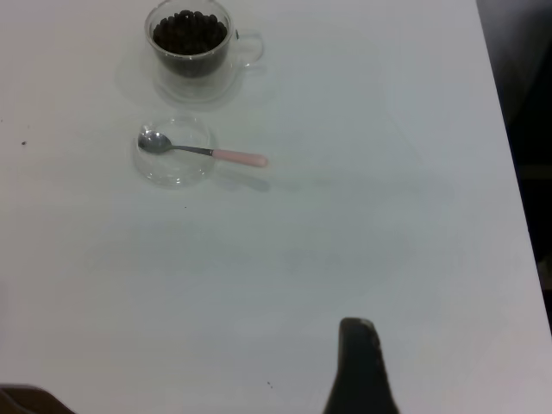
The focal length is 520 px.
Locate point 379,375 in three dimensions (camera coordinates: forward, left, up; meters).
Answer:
(0.098, -0.020, -0.030)

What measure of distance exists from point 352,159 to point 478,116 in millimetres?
155

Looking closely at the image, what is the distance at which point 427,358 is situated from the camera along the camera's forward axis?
1.499ft

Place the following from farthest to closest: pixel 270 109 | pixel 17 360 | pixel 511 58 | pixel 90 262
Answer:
pixel 511 58, pixel 270 109, pixel 90 262, pixel 17 360

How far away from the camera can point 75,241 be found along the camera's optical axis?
49.6cm

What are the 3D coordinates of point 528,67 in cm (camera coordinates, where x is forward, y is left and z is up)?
(98.9, -47.9, 27.0)

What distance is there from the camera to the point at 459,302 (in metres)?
0.482

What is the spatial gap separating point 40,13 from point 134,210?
30.5 centimetres

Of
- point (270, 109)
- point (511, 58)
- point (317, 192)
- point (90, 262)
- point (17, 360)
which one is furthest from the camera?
point (511, 58)

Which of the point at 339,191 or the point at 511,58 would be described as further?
the point at 511,58

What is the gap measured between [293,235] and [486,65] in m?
0.322

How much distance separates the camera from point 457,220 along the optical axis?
1.712ft

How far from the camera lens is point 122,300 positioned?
471 mm

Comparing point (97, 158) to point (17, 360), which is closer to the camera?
point (17, 360)

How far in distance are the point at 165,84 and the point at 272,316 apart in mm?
290

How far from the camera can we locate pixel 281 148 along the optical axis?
556 millimetres

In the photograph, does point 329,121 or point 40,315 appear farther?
point 329,121

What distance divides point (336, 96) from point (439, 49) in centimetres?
14.6

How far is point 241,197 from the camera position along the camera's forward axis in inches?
20.70

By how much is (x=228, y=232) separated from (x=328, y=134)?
157 millimetres

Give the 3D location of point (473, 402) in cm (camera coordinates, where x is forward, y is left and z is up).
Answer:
(44.1, -16.8, -15.9)

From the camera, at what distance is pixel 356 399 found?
0.294 ft

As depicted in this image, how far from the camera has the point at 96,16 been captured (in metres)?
0.638
